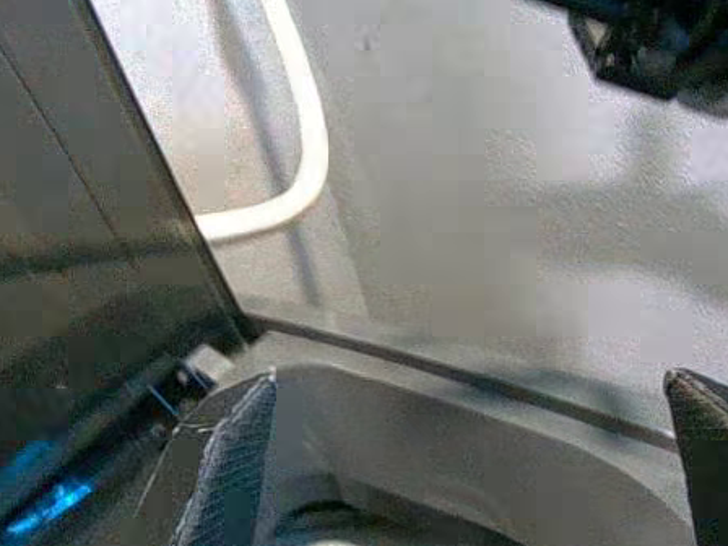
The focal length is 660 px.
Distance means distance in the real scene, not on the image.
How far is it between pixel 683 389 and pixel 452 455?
21.3 cm

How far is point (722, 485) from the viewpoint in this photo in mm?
88

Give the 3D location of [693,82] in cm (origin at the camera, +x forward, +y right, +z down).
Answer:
(19.0, 9.5, -5.5)

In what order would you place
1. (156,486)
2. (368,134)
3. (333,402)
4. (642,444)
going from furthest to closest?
(368,134), (333,402), (642,444), (156,486)

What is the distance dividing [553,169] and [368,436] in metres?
0.36

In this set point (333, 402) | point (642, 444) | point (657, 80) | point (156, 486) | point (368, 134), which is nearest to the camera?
point (156, 486)

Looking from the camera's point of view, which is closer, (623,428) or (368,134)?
(623,428)

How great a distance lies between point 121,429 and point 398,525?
15.2 centimetres

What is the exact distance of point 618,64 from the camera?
0.19 metres

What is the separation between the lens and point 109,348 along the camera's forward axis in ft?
1.07

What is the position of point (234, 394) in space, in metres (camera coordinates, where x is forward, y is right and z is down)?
(0.099, -0.019, 0.018)

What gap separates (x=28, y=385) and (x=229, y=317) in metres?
0.11

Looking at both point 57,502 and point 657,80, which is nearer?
point 657,80

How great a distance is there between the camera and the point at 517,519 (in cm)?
29.5

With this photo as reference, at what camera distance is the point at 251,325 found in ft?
1.25

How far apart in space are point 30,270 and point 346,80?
44.0cm

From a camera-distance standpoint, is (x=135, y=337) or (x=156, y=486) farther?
(x=135, y=337)

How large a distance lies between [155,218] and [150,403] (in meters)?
0.10

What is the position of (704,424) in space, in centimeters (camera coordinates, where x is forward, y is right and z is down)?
(9.5, 5.1, 2.3)

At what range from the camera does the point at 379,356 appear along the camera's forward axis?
1.112 ft

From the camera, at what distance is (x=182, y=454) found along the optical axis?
0.09 metres

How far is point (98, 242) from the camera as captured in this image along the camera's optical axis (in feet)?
1.03

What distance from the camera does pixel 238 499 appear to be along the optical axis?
0.291ft
